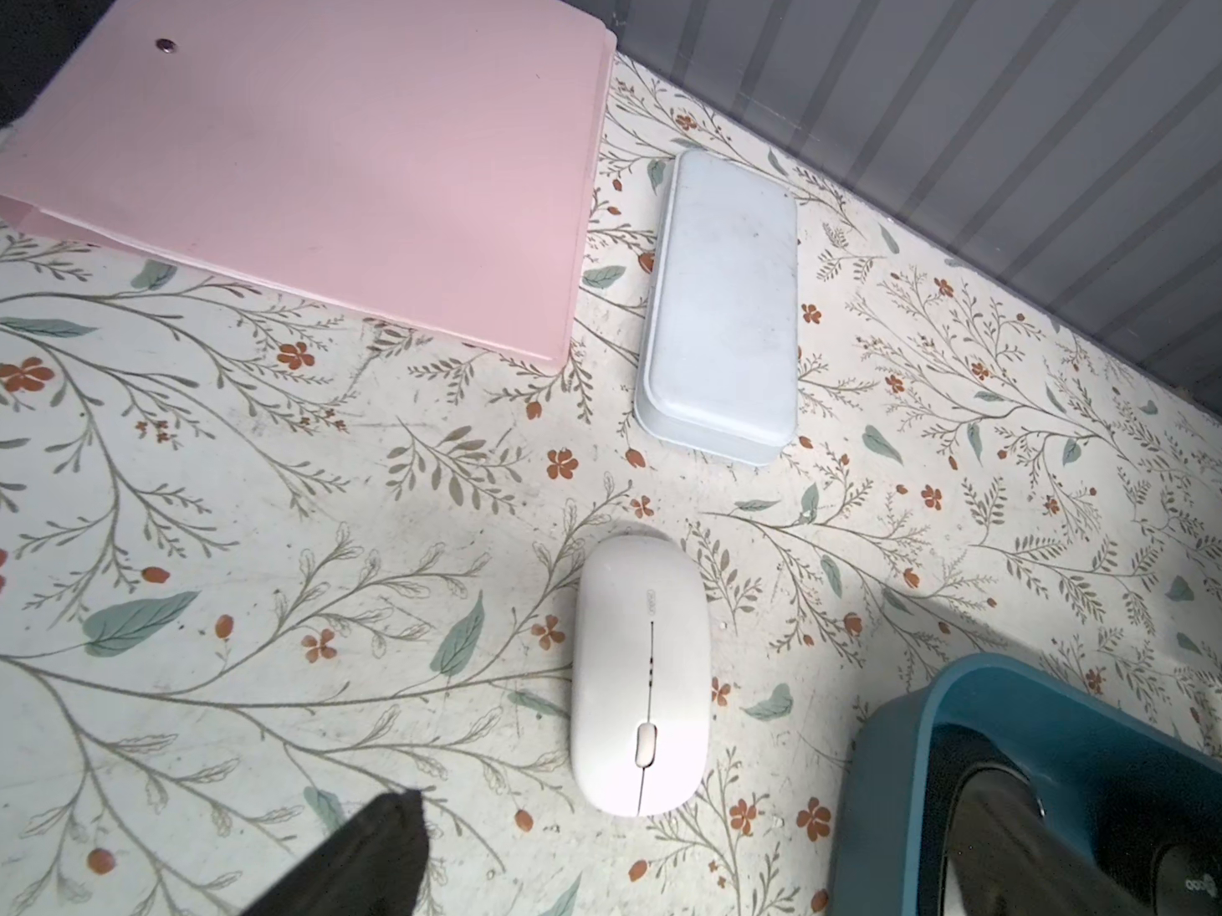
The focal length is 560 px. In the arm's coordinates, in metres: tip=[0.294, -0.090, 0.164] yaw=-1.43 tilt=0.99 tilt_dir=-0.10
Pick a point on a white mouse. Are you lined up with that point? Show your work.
White mouse: at (640, 677)
Going straight down, the gripper lands at: (552, 816)
Error right in the image ~ 0.026 m
Error up in the image ~ 0.046 m
Image right, in the arm's axes = (cos(yaw), sin(yaw)) = (cos(-1.43), sin(-1.43)) = (0.140, -0.990)
Image up, in the arm's axes = (-sin(yaw), cos(yaw)) = (0.990, 0.140)
Move = error right * image right + error up * image up = 0.026 * (0.140, -0.990) + 0.046 * (0.990, 0.140) = (0.049, -0.019) m
Goal = tip + move = (0.294, -0.090) + (0.049, -0.019) = (0.343, -0.109) m
Length of the move = sqrt(0.049**2 + (-0.019)**2) = 0.053 m
Lined up (within 0.02 m)? 0.053 >= 0.02, so no
